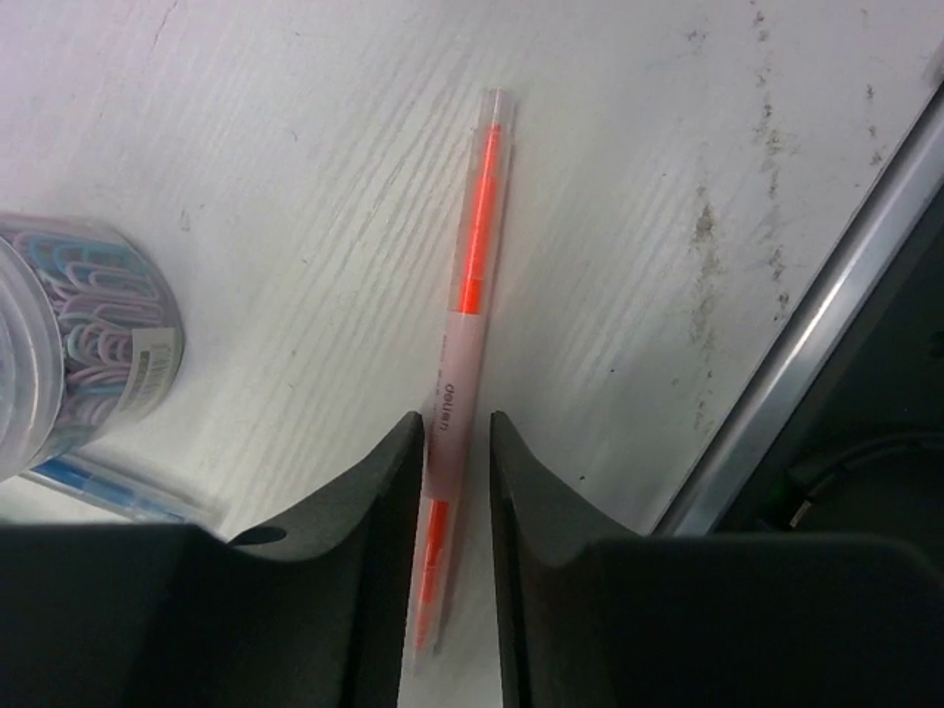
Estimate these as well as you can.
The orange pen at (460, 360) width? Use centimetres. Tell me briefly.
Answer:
It measures about 1.0 centimetres.
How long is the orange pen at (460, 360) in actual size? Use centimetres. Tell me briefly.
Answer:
I make the orange pen at (460, 360) about 15.6 centimetres.
